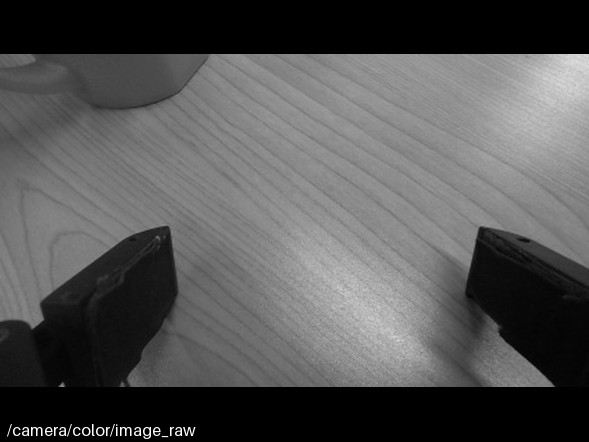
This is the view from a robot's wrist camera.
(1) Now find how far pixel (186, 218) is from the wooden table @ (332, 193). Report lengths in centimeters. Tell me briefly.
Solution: distance from the wooden table @ (332, 193) to pixel (186, 218) is roughly 5.4 centimeters
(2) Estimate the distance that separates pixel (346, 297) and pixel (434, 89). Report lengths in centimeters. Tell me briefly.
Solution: Pixel (346, 297) and pixel (434, 89) are 10.6 centimeters apart.
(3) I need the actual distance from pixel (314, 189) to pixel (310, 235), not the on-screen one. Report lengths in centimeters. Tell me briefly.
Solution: The actual distance between pixel (314, 189) and pixel (310, 235) is close to 1.9 centimeters.
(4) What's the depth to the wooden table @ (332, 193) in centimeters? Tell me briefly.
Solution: The wooden table @ (332, 193) sits 11.3 centimeters from the camera.
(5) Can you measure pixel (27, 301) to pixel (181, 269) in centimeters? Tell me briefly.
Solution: The distance of pixel (27, 301) from pixel (181, 269) is about 4.9 centimeters.
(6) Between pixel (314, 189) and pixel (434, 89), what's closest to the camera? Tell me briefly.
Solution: Looking at pixel (314, 189) and pixel (434, 89), what sits nearer the lens is pixel (314, 189).
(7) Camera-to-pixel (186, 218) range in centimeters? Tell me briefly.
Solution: The estimated depth of pixel (186, 218) from the camera is 10.9 centimeters.
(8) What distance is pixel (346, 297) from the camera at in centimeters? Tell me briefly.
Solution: Relative to the camera, pixel (346, 297) sits at a depth of 9.6 centimeters.
